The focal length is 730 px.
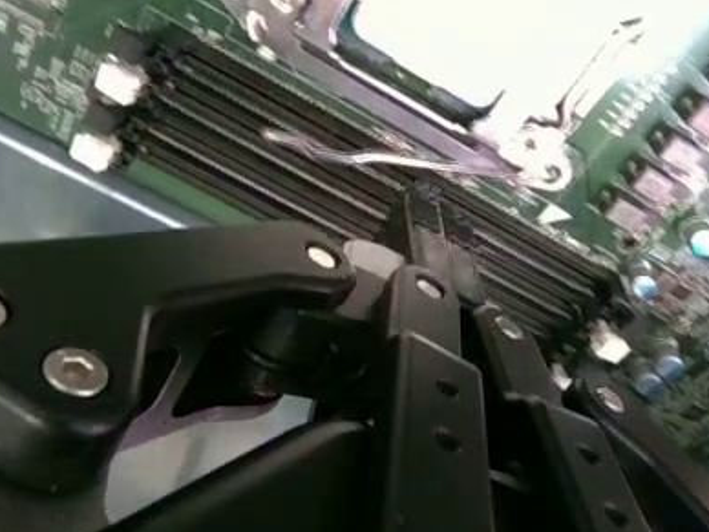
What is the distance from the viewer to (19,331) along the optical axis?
0.237ft

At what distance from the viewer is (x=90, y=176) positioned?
199 mm

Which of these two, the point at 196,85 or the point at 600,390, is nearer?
the point at 600,390

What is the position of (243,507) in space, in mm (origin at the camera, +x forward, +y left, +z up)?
(70, 11, -23)

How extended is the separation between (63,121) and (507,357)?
142 mm

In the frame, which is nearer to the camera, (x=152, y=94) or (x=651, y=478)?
(x=651, y=478)

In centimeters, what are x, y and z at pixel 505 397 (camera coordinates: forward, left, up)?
(10.3, -2.2, -1.9)

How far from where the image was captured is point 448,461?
0.077 metres

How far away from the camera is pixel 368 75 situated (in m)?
0.178

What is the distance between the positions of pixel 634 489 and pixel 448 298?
4.0 cm

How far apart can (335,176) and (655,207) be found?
0.087m

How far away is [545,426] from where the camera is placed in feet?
0.309

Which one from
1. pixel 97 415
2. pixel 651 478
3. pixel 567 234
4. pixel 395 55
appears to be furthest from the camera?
pixel 567 234

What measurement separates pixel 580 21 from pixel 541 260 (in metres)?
0.067

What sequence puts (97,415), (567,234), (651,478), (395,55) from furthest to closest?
(567,234), (395,55), (651,478), (97,415)

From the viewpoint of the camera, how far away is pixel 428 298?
0.115m

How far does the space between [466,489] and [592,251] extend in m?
0.146

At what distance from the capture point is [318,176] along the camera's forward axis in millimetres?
197

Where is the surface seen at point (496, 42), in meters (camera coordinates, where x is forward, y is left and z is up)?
(0.168, -0.033, 0.051)

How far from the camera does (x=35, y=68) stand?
0.189 meters

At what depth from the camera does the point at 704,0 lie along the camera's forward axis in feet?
0.543

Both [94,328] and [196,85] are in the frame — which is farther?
[196,85]

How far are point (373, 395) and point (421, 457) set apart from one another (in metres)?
0.018
